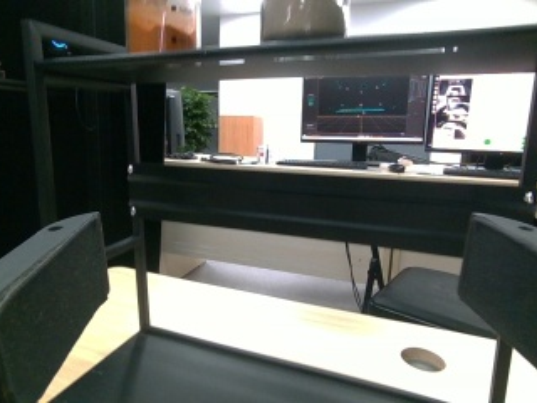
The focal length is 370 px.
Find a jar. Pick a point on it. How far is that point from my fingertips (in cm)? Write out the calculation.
Where the fingertips would meet: at (278, 222), depth ≈ 11.2 cm
Jar: at (161, 20), depth ≈ 26.5 cm
Forward = object depth - fingertip depth = 26.5 - 11.2 = 15.3 cm
Right of the fingertips ≈ -7.3 cm
Down from the fingertips ≈ -13.8 cm
Distance = √(forward² + right² + down²) = √(15.3² + (-7.3)² + (-13.8)²) = 21.9 cm
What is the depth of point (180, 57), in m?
0.248
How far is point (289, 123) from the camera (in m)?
3.756
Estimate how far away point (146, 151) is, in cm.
157.4
